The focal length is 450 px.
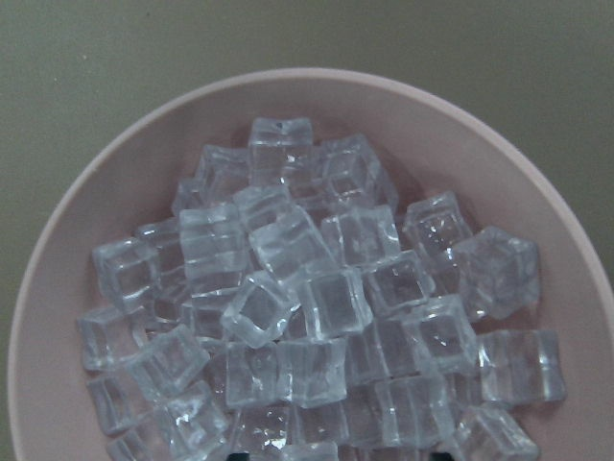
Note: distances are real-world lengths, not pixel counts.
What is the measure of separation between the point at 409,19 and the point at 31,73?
24.1cm

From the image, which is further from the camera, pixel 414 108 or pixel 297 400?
pixel 297 400

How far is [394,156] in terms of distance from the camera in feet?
0.59

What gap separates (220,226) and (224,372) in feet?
0.20

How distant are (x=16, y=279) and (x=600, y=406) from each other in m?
0.31

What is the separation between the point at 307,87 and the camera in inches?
6.04

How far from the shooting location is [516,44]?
0.23 m

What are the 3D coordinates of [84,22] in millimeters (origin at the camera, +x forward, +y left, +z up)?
(286, 143, 135)

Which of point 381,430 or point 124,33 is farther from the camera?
point 124,33

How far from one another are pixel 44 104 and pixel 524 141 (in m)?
0.29

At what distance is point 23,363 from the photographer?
0.16 metres

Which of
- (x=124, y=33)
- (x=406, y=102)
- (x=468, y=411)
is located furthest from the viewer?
(x=124, y=33)

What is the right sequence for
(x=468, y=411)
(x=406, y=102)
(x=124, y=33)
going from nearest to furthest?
1. (x=406, y=102)
2. (x=468, y=411)
3. (x=124, y=33)

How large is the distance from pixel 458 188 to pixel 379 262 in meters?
0.04

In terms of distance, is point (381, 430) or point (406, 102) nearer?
point (406, 102)

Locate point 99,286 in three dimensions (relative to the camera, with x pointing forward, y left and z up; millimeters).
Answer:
(183, 85, -22)

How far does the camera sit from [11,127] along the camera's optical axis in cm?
29.0

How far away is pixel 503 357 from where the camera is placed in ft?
0.52

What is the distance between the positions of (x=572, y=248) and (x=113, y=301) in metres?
0.17

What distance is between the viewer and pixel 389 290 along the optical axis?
0.17m

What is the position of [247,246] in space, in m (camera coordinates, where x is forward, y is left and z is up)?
(0.175, 0.023, -0.005)

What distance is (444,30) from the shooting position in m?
0.24

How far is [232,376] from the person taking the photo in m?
0.18
